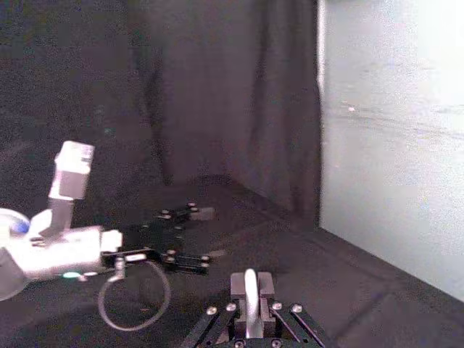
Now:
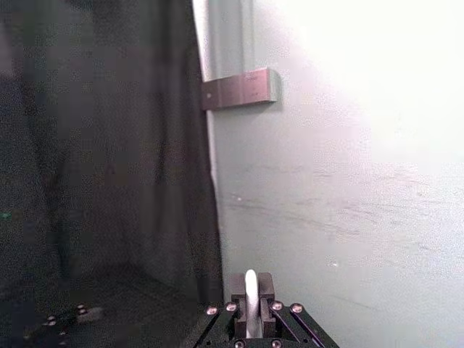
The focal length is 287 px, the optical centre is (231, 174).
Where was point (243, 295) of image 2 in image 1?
on the gripper
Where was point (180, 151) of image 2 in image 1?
[281, 51]
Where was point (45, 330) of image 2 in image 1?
[161, 222]
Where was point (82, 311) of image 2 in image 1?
[194, 209]
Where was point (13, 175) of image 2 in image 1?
[113, 77]
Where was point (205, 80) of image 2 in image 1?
out of view
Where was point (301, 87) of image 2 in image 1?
out of view
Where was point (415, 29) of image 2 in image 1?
out of view
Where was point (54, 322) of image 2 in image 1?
[169, 216]
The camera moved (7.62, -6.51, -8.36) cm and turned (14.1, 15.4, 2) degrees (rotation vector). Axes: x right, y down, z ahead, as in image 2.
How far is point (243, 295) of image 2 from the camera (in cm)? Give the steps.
Same point in image 1: it moves with the camera, so can't triangulate
Estimated depth ≈ 14.5 cm
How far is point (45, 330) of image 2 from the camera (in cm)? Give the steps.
Same point in image 1: (161, 222)
Lens distortion: small
Without the rotation = (161, 222) rotated by (-14.1, -15.4, -2) degrees = (64, 315)
Parallax in x = 64 - 45 = 19 px
Pixels from centre = 64 - 231 = -167 px
Depth = (focal length × move right - pixels from centre × move ahead) / parallax = (287 × 7.62 - (-167) × (-8.36)) / 19 = (2186.94 - 1396.12) / 19 = 790.82 / 19 = 41.6 cm
